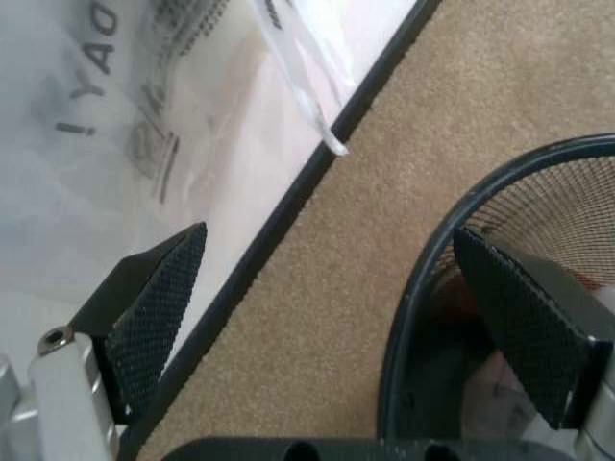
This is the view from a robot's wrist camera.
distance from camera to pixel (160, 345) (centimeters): 9
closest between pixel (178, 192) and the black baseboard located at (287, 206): pixel (178, 192)
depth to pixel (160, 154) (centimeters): 20
